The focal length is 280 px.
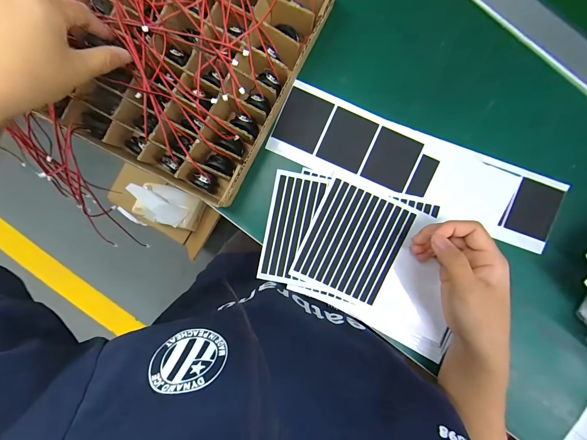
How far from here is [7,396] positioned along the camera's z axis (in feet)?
0.510

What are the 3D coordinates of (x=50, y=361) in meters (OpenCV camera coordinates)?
(-0.173, 0.101, 0.197)

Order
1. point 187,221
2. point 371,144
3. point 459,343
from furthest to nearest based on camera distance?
point 187,221 > point 371,144 > point 459,343

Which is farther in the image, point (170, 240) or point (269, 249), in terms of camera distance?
point (170, 240)

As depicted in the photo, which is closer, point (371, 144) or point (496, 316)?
point (496, 316)

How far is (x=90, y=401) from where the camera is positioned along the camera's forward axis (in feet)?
0.512

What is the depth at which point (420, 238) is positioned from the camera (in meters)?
0.271

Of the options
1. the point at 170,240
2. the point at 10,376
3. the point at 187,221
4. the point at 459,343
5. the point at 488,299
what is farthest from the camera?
the point at 170,240

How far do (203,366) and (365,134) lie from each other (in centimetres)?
26.5

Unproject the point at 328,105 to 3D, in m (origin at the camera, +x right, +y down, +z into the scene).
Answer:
(0.038, -0.126, 0.303)

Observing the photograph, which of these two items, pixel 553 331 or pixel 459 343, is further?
pixel 553 331

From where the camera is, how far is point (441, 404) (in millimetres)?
226

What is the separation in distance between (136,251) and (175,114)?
72.4cm

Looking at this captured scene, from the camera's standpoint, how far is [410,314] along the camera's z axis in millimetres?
377

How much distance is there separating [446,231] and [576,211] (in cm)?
16.9

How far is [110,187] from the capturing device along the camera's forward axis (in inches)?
31.68

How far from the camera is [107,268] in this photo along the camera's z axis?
867 mm

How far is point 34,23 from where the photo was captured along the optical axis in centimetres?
18.1

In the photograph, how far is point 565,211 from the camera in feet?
0.978

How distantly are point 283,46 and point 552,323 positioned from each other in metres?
0.425

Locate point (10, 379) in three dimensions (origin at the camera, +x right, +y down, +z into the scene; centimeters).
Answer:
(-17.0, 9.6, 16.7)

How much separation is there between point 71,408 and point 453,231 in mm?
301

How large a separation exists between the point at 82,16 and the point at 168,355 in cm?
25.9
